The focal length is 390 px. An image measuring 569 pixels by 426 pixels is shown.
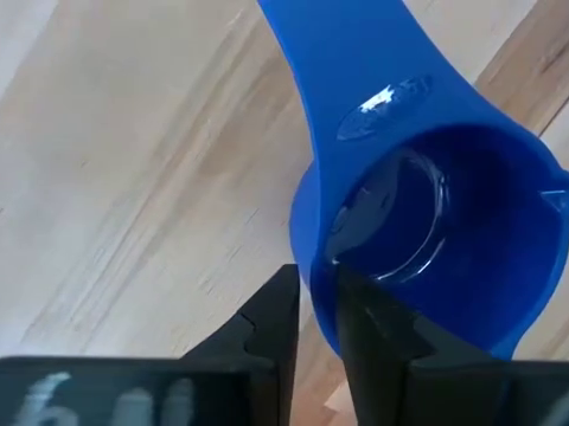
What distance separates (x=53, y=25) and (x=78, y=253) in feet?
0.255

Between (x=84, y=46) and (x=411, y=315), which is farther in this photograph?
(x=84, y=46)

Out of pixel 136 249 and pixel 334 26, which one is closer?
pixel 334 26

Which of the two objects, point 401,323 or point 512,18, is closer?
point 401,323

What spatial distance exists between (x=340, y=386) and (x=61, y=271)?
0.135 metres

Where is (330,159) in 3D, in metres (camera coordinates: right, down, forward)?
(0.011, -0.013, 0.095)

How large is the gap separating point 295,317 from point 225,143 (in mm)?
82

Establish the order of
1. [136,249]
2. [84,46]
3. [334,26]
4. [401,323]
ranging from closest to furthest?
[401,323], [334,26], [84,46], [136,249]

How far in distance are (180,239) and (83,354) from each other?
0.207ft

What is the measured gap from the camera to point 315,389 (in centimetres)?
18.4

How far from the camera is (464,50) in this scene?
151 millimetres

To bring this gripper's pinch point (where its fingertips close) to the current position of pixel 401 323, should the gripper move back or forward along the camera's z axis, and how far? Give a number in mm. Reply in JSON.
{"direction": "back", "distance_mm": 39}

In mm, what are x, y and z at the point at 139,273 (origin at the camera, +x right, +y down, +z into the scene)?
(-57, 24, 150)

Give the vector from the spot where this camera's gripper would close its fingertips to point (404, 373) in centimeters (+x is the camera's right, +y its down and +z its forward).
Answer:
(0.8, 0.5, -5.0)

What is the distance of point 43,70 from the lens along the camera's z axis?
0.405ft

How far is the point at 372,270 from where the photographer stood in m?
0.164

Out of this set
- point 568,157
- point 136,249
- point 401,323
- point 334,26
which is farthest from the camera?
point 568,157

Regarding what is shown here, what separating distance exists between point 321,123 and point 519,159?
6.5 centimetres

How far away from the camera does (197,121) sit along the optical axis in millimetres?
138

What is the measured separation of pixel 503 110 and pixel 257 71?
10.6cm

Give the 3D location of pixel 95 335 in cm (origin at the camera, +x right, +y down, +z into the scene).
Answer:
(-7.6, 4.9, 15.3)

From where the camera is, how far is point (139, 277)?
0.492 ft

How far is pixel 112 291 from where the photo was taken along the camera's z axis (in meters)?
0.149

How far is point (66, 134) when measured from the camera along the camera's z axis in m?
0.130

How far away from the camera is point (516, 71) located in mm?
158

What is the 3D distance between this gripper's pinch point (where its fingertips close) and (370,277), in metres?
0.062

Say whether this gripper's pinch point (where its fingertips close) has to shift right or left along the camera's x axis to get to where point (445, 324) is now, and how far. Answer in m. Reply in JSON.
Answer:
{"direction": "right", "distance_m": 0.048}
